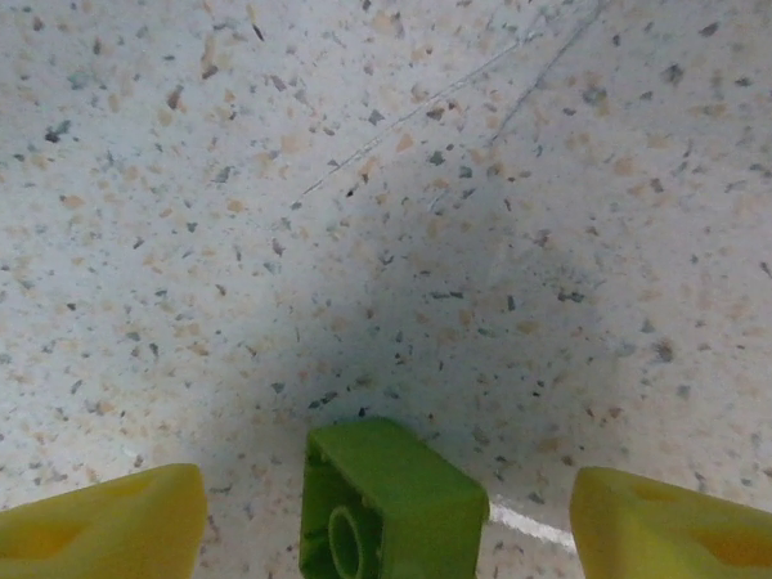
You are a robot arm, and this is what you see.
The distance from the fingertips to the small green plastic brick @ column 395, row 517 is 2 cm.
